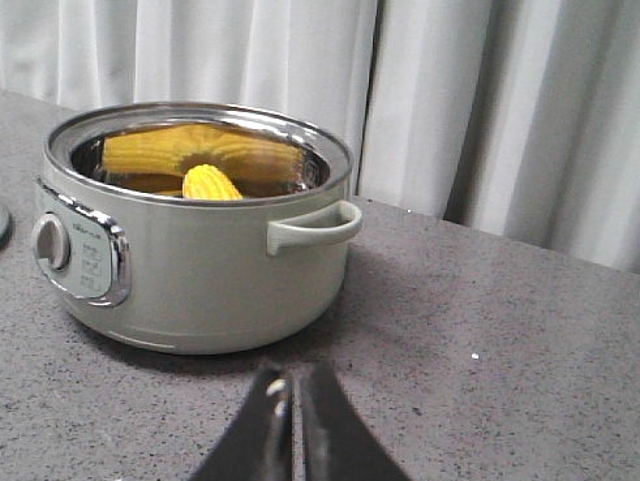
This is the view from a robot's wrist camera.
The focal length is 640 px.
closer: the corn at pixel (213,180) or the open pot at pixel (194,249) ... The open pot
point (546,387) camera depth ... 49.3 cm
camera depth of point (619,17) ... 64.5 cm
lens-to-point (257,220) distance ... 41.3 cm
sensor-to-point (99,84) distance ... 95.0 cm
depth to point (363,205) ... 77.1 cm
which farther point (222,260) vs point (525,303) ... Point (525,303)
